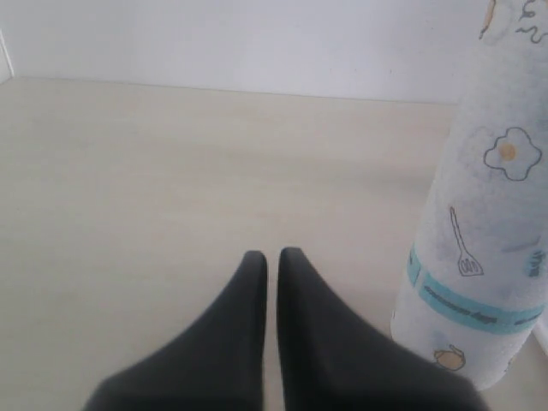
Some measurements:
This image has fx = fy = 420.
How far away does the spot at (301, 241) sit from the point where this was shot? 39.2cm.
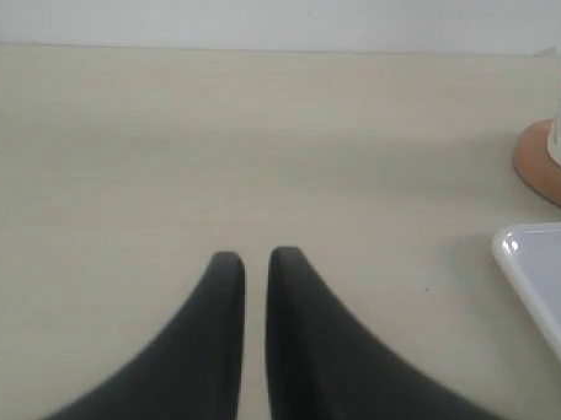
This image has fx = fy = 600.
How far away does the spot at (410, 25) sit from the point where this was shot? 66.1cm.
